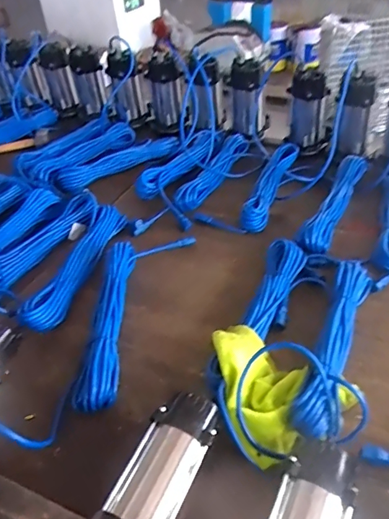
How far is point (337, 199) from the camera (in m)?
1.025
